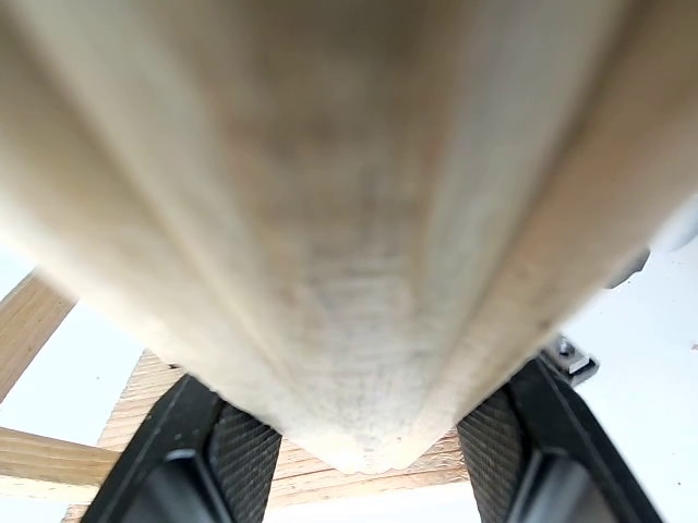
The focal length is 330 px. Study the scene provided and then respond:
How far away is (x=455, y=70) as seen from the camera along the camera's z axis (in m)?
0.033

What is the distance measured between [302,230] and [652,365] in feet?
0.885

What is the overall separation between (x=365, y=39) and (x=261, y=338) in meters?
0.042

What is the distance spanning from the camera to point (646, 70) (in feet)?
0.109

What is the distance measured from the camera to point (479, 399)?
0.066m

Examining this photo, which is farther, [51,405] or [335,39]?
[51,405]

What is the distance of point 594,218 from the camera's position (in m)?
0.042

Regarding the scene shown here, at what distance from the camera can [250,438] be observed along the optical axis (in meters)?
0.066

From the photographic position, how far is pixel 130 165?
3.8 cm

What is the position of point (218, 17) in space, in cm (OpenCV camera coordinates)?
(-1.4, -2.5, 3.1)

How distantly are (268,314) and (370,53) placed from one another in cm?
3.5

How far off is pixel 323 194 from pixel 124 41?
2.4cm

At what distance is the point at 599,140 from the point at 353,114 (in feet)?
0.089

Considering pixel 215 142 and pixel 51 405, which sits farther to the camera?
pixel 51 405

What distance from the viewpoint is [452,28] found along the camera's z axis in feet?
0.104

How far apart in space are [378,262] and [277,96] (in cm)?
2.2

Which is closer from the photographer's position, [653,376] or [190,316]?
[190,316]

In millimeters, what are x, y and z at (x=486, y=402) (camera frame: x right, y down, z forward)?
(25, 24, 65)

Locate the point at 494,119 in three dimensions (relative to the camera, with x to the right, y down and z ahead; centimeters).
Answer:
(1.4, -1.7, 3.5)

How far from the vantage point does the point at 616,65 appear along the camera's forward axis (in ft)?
0.109

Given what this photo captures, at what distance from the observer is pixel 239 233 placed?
42mm
